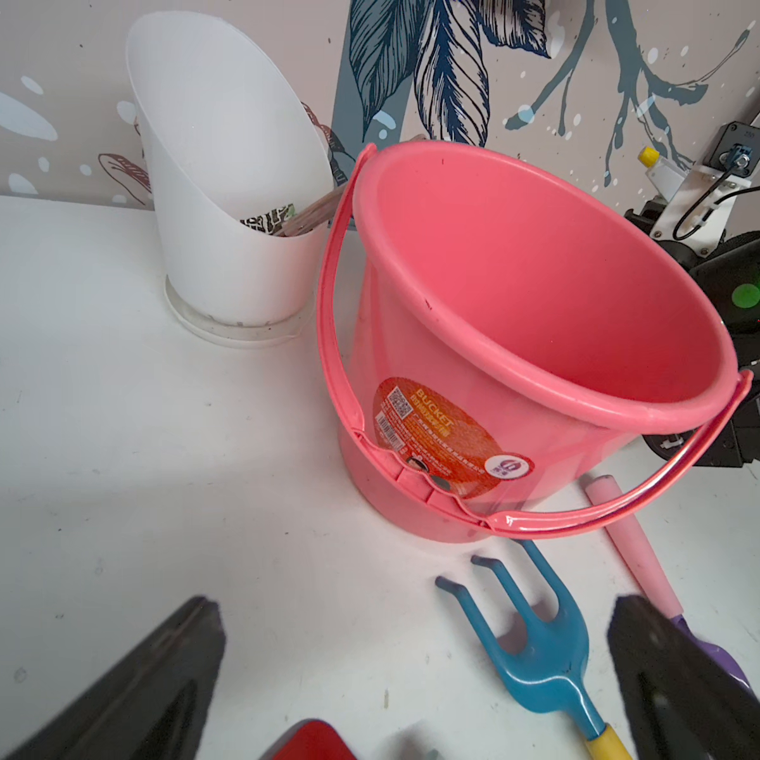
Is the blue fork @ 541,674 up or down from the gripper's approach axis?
In the gripper's own frame, the vertical direction toward the blue fork @ 541,674 is down.
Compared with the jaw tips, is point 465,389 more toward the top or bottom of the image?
Point 465,389 is nearer the top of the image than the jaw tips.
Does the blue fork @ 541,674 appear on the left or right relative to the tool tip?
Right, I think.
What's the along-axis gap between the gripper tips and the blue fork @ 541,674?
About 8.1 centimeters, forward only.
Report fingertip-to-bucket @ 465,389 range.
The fingertips are 9.8 centimeters from the bucket @ 465,389.
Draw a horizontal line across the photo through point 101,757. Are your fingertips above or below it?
The fingertips appear above point 101,757 in the photo.
